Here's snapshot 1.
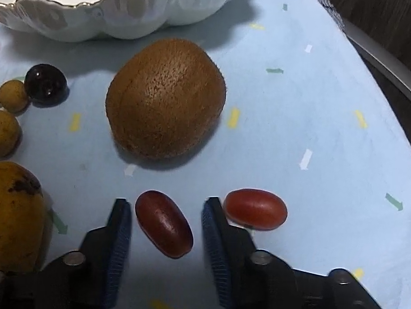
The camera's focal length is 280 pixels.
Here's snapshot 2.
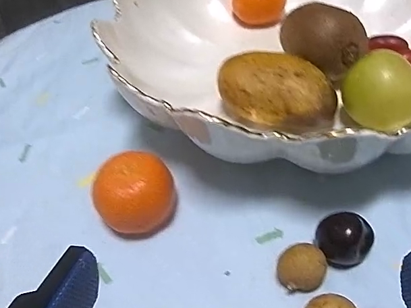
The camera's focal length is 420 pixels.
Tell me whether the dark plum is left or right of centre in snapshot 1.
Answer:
Left
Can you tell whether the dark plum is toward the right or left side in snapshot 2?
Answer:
Right
